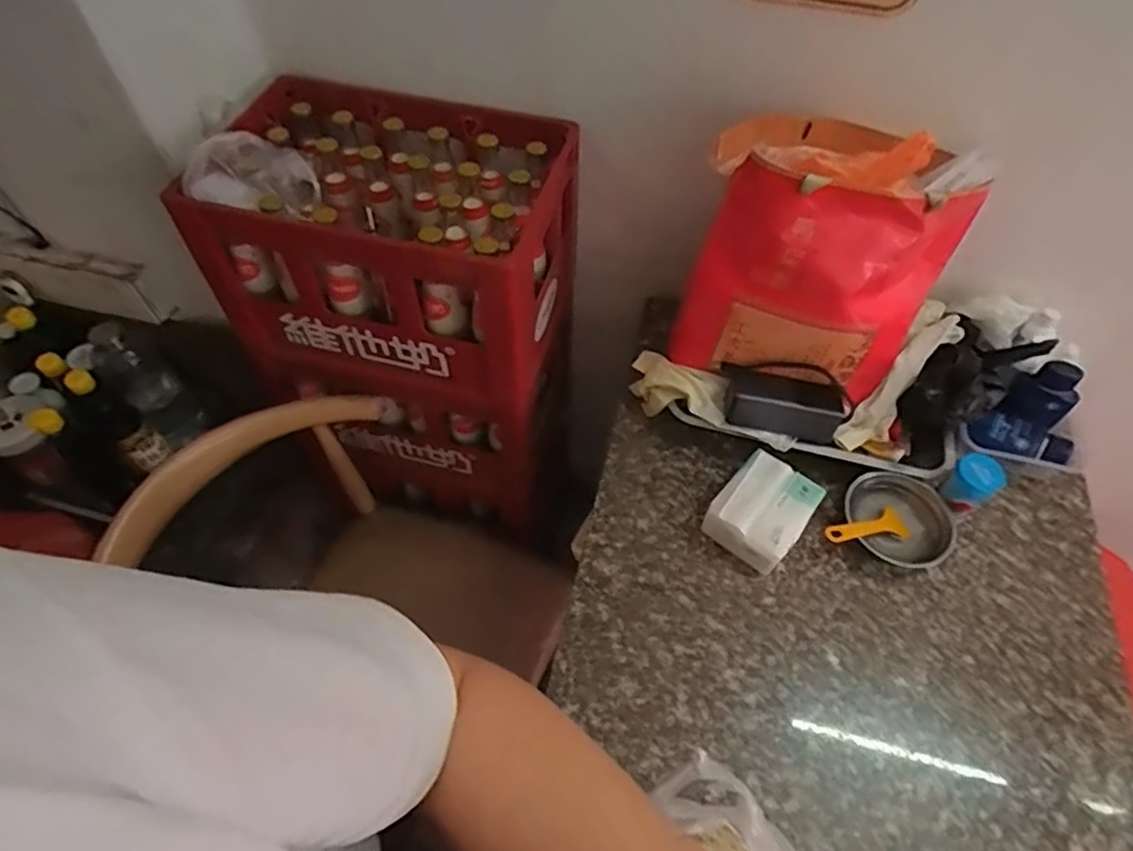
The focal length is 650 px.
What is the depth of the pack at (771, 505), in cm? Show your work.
Opposite edges: (791, 467), (730, 553)
True size ≈ 12.1 cm
Size in pixels = sqrt((791 - 730)^2 + (553 - 467)^2) = 105 px
Distance = focal length * true size / size in pixels = 650 * 12.1 / 105 = 74.9 cm
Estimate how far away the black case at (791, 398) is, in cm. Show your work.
Opposite edges: (726, 387), (848, 415)
True size ≈ 15.0 cm
Size in pixels = sqrt((848 - 726)^2 + (415 - 387)^2) = 125 px
Distance = focal length * true size / size in pixels = 650 * 15.0 / 125 = 78.0 cm
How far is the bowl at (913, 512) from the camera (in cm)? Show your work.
Opposite edges: (845, 518), (955, 519)
True size ≈ 12.9 cm
Size in pixels = sqrt((955 - 845)^2 + (519 - 518)^2) = 110 px
Distance = focal length * true size / size in pixels = 650 * 12.9 / 110 = 76.2 cm
